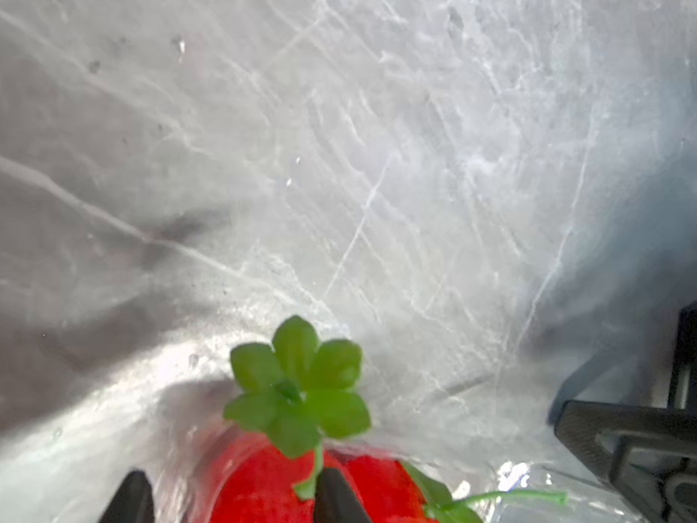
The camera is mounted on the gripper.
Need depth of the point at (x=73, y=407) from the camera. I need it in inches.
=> About 4.1in.
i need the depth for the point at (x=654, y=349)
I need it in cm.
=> About 28.0cm.
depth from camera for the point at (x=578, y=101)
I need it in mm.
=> About 194mm.
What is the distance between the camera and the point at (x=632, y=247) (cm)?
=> About 24.3cm.
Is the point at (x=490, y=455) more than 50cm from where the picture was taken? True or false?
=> False.
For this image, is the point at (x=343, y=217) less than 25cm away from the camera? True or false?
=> True.
